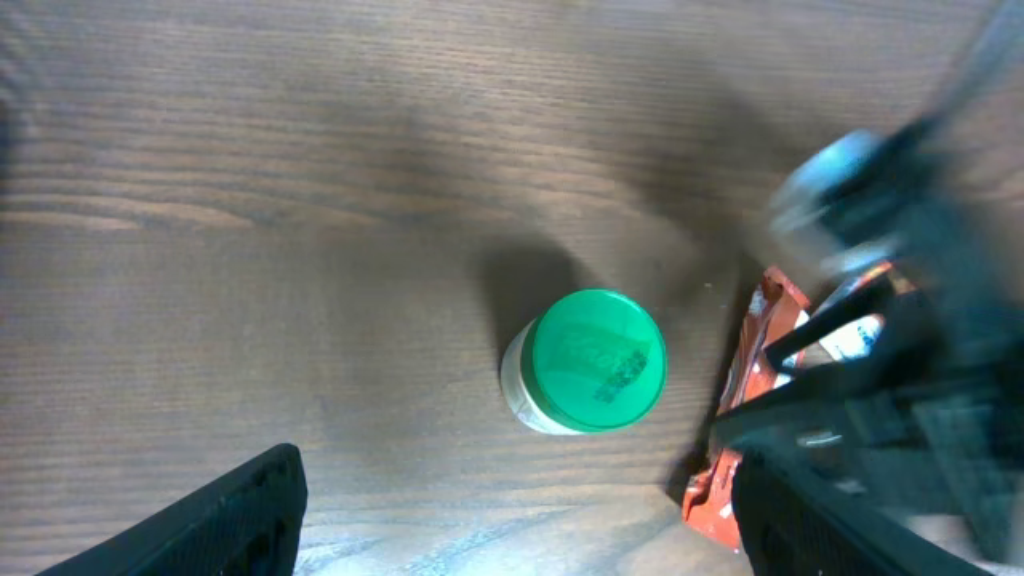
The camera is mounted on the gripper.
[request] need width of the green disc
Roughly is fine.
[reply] 7 cm.
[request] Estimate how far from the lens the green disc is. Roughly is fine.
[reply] 24 cm.
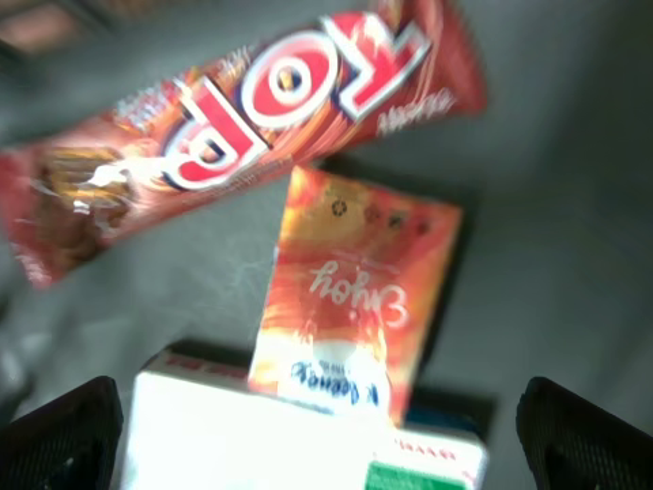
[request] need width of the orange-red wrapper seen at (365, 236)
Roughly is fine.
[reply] 5 cm.
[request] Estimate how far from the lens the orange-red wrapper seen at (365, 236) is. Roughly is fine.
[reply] 13 cm.
